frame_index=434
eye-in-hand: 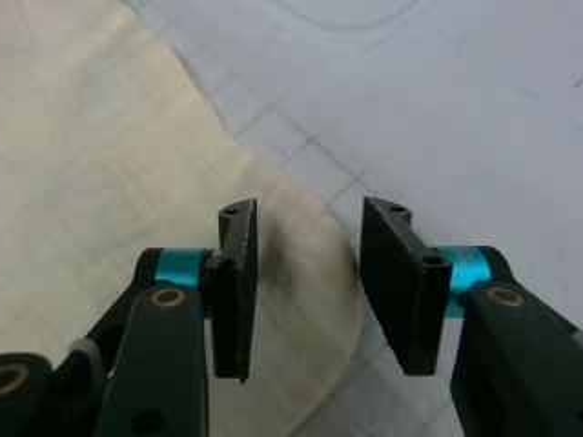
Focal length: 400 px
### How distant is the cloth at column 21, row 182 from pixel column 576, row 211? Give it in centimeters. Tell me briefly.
Roughly 17.4 cm in a straight line.

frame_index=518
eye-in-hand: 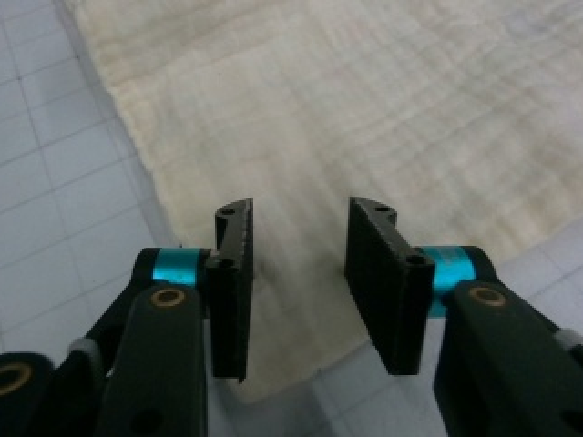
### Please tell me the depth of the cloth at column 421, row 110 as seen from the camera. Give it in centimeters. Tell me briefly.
13.7 cm, roughly.

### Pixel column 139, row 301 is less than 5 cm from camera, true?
no

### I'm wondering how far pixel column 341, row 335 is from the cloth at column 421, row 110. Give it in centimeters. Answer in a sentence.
They're about 8.1 cm apart.

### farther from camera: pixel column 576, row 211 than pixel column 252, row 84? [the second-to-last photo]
no

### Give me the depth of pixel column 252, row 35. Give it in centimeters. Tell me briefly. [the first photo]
14.5 cm from the camera.

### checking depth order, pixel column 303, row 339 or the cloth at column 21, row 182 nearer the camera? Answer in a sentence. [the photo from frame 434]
Pixel column 303, row 339 is closer to the camera.

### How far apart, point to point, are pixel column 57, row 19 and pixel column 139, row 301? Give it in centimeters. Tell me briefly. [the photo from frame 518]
About 15.8 cm apart.

